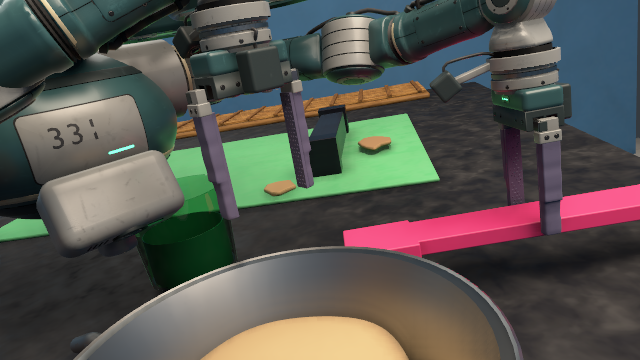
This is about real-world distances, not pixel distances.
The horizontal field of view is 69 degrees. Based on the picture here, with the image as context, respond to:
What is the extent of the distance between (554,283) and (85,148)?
1.750ft

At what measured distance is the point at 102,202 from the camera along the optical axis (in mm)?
492

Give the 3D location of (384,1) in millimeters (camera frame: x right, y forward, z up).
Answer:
(397, 2857, 1099)

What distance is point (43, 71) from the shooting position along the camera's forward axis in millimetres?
350

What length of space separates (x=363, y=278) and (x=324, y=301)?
1.80 inches

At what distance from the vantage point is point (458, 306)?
1.135 ft

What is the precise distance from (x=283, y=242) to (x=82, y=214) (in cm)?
34.1

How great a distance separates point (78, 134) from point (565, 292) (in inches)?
21.46

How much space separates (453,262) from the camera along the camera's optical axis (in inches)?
23.49

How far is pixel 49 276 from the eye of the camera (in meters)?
0.798

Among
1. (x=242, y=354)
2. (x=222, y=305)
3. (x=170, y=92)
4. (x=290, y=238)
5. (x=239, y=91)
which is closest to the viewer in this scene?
(x=242, y=354)

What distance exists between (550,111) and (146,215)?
0.434 m

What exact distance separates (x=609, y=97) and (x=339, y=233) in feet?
9.371

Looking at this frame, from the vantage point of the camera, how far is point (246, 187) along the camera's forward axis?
1072 mm

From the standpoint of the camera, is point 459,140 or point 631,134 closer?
point 459,140

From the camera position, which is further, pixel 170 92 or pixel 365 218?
pixel 365 218

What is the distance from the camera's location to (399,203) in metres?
0.829

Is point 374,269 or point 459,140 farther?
point 459,140

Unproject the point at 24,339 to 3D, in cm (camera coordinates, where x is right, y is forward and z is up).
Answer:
(-38.6, 60.6, -20.9)

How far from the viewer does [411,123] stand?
1427mm

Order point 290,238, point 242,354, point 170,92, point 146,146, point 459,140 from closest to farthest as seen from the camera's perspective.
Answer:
point 242,354 → point 146,146 → point 170,92 → point 290,238 → point 459,140

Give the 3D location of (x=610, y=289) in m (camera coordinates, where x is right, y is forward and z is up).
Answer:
(0.304, 0.485, -0.115)

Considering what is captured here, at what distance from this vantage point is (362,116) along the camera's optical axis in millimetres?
1760
